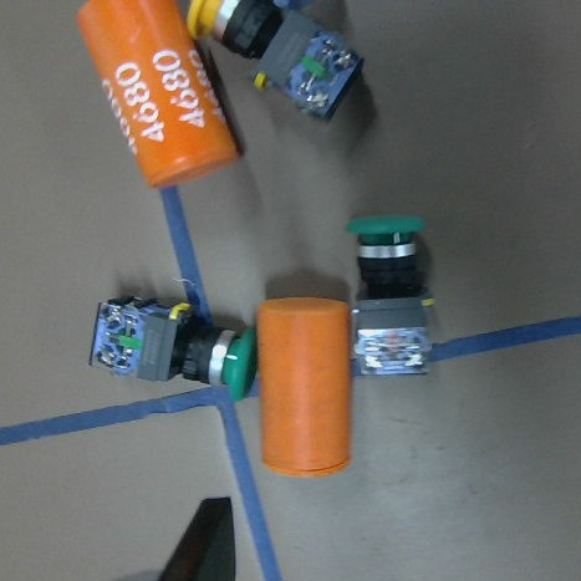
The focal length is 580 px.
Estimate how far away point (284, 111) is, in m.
0.26
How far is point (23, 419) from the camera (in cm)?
28.0
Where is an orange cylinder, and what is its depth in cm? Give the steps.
Position in the image: (156, 86)
Edges: (110, 102), (203, 64)
Apparent size = √((203 - 110)² + (102 - 64)²) = 100 px
Actual size ≈ 4.2 cm
Depth = focal length · actual size / apparent size = 580 · 4.2 / 100 = 24.4 cm
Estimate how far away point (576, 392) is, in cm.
27.5
